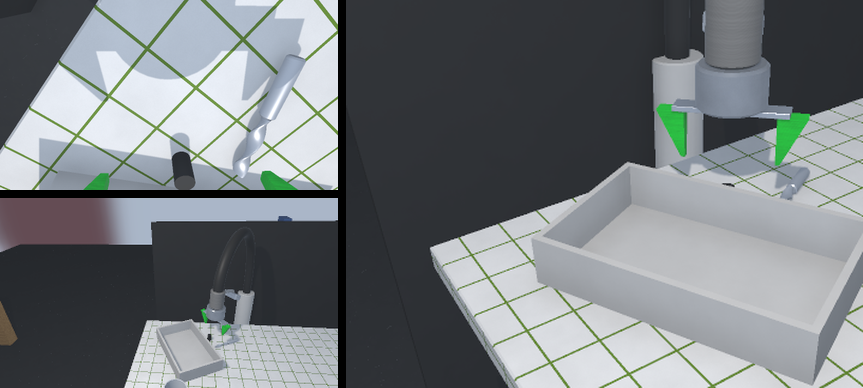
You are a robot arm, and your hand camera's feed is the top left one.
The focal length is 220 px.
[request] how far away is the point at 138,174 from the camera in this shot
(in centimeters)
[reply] approximately 20.2 cm
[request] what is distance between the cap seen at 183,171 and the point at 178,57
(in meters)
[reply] approximately 0.087 m
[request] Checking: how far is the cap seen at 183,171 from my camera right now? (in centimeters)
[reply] approximately 17.2 cm
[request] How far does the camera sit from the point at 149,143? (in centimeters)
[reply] approximately 18.8 cm
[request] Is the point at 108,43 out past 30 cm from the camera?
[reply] no
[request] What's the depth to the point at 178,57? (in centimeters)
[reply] approximately 15.7 cm
